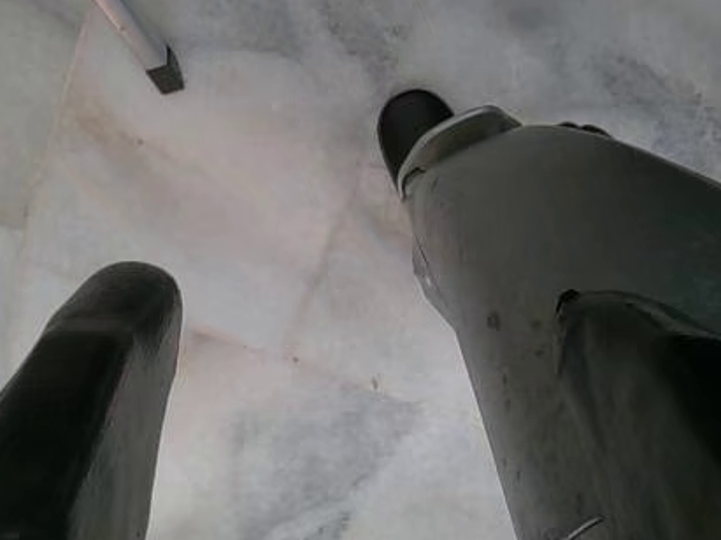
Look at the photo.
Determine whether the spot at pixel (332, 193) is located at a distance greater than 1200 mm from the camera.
No
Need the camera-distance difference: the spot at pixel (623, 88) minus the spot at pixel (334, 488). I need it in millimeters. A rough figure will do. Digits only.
-97
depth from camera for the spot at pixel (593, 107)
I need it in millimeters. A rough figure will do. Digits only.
621
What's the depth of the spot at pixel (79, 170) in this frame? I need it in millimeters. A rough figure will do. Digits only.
637
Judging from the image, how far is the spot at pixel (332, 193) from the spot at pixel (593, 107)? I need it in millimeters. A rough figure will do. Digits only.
237
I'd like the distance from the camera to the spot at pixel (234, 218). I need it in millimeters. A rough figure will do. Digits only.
646
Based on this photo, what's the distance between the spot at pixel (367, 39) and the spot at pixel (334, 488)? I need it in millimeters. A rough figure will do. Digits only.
428
